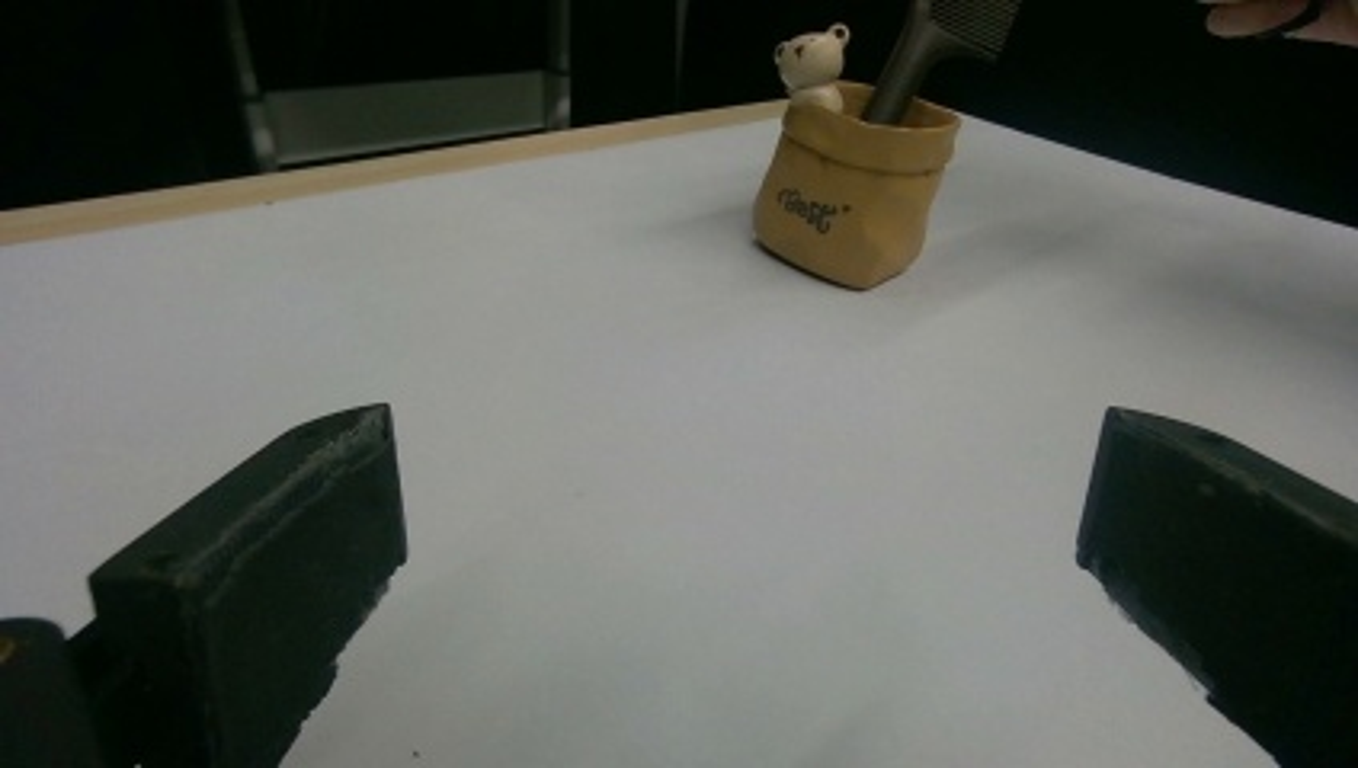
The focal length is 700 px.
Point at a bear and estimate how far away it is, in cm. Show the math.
Position in the image: (808, 56)
Edges: (775, 61), (839, 67)
Apparent span = sqrt((839 - 775)^2 + (67 - 61)^2) = 64 px
Real span ≈ 2.8 cm
Depth = focal length * real span / apparent span = 700 * 2.8 / 64 = 30.6 cm
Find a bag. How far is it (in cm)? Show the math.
Position in the image: (856, 171)
Edges: (820, 277), (871, 125)
Apparent span = sqrt((871 - 820)^2 + (277 - 125)^2) = 160 px
Real span ≈ 7.2 cm
Depth = focal length * real span / apparent span = 700 * 7.2 / 160 = 31.5 cm
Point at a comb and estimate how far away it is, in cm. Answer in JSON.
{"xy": [978, 33], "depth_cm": 30.4}
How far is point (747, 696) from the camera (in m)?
0.162
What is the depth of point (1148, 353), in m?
0.322
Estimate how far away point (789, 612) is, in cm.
18.2
